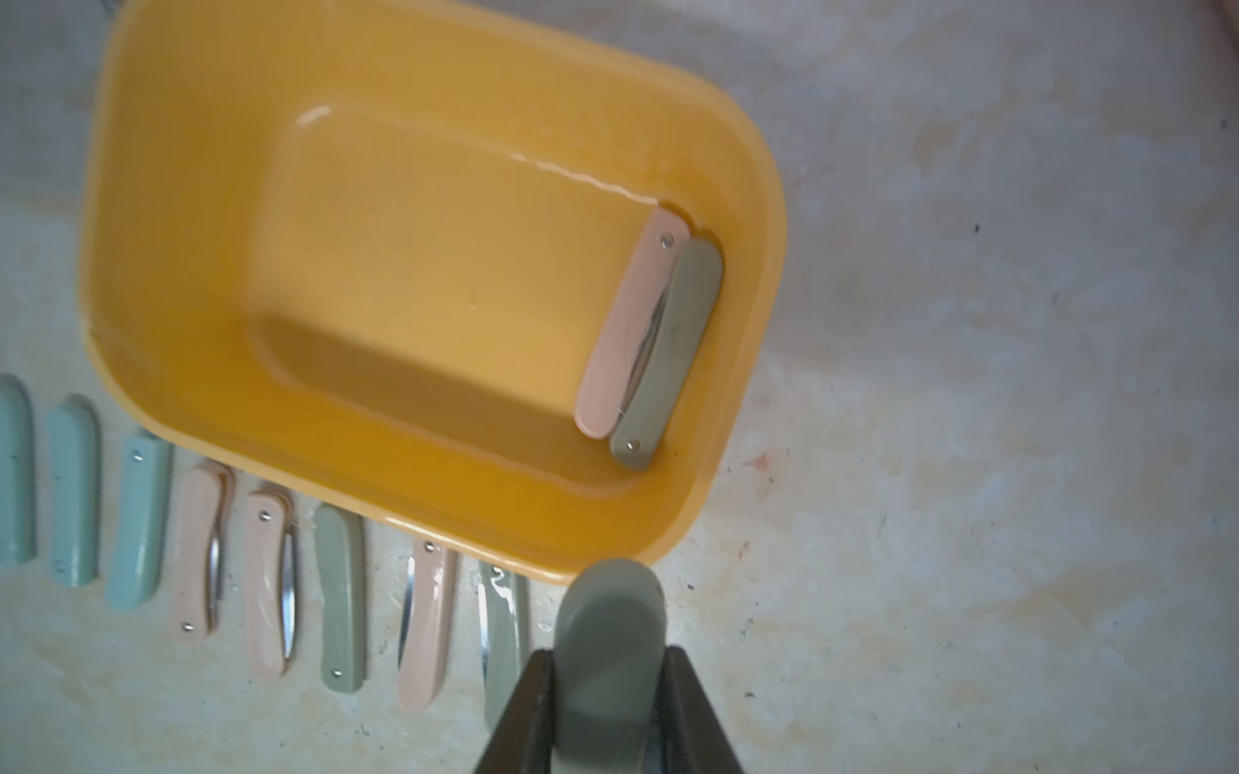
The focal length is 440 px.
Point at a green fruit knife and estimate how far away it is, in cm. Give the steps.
Pixel: (606, 603)
Edges: (553, 666), (661, 666)
Apparent size = 661 − 553 = 108 px
Physical size ≈ 2.0 cm
Depth = focal length × physical size ÷ apparent size = 440 × 2.0 ÷ 108 = 8.1 cm
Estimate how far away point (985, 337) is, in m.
0.193
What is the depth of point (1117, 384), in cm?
18.9
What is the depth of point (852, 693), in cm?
21.6
